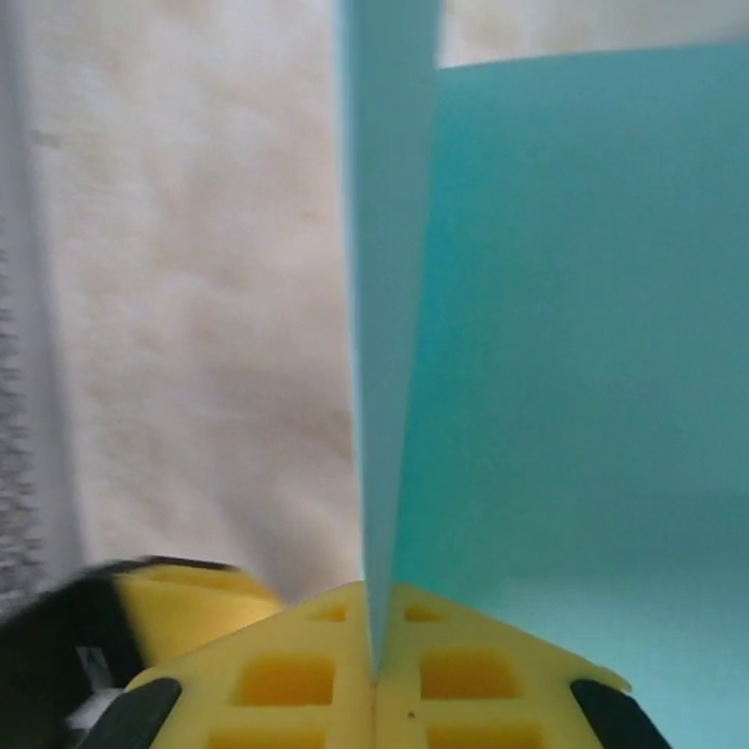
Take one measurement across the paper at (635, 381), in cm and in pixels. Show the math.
Real size ≈ 12.4 cm
Opposite edges: (635, 53), (635, 687)
Apparent size = 687 - 53 = 634 px
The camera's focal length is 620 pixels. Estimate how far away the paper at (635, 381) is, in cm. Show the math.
Depth = focal length × real size / apparent size = 620 × 12.4 / 634 = 12.1 cm
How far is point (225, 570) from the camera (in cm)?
22.9
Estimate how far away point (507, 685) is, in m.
0.068
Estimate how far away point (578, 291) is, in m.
0.125
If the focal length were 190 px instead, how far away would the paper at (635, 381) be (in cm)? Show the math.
Depth = focal length × real size / apparent size = 190 × 12.4 / 634 = 3.7 cm
